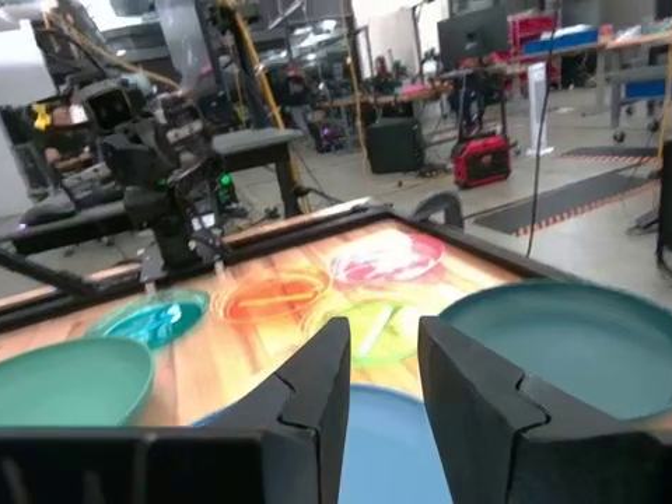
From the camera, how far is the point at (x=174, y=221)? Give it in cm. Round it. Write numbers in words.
seventy centimetres

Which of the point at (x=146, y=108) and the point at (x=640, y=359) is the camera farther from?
the point at (x=146, y=108)

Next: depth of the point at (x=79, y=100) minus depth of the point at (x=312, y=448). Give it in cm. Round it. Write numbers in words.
forty-eight centimetres

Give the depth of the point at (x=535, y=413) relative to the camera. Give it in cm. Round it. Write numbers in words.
six centimetres

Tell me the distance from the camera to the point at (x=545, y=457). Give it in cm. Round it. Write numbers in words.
five centimetres

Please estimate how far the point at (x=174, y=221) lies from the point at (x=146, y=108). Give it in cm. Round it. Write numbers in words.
nineteen centimetres

